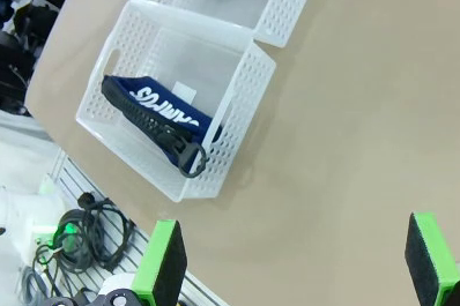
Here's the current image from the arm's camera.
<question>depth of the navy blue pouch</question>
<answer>~49.2 centimetres</answer>
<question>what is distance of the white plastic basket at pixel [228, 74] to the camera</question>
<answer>~57.6 centimetres</answer>
